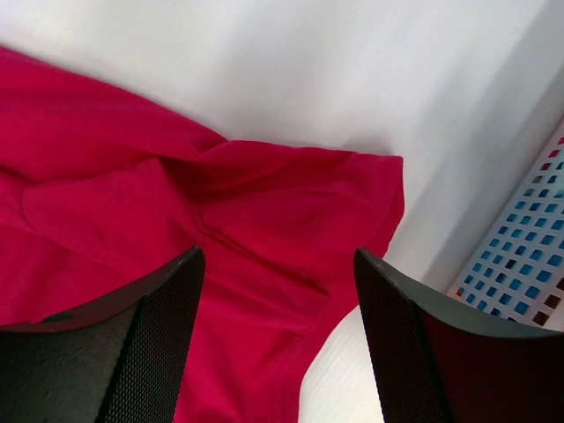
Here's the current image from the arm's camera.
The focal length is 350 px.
Which way should the white basket at x=512, y=278 slide to get farther from the centre of the photo, right or left?
Right
Suppose a camera move to centre the white basket at x=512, y=278 is too large. Which side of centre will the white basket at x=512, y=278 end up on, left or right?
Left
